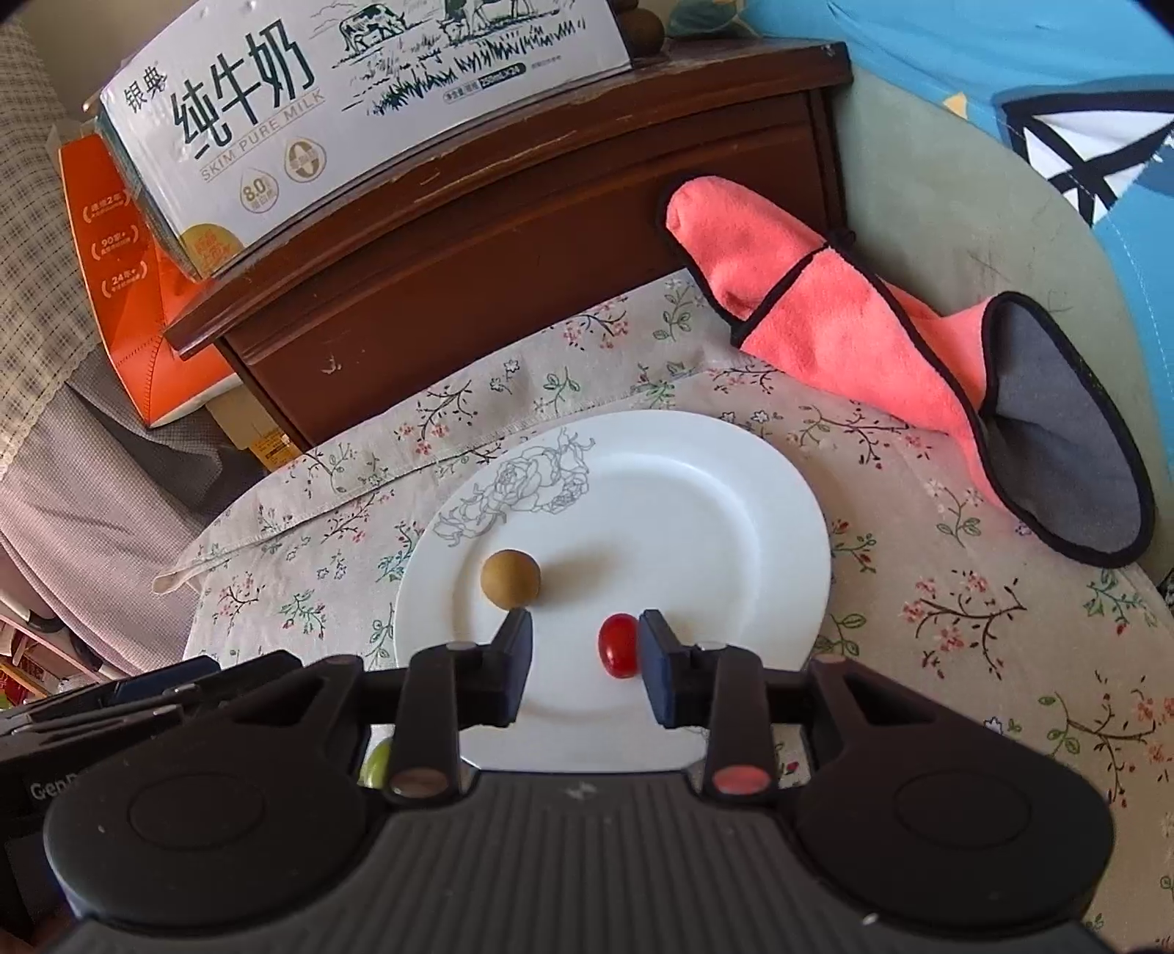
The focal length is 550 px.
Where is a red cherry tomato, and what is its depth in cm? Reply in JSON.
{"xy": [618, 645], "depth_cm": 20.3}
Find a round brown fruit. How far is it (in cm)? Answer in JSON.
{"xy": [509, 577], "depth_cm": 24.1}
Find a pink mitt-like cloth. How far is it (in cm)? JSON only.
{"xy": [842, 308], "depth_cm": 27.6}
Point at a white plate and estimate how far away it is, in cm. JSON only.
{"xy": [732, 456], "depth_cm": 26.3}
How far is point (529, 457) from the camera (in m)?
0.309
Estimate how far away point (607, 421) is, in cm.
30.7
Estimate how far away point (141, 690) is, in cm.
15.8
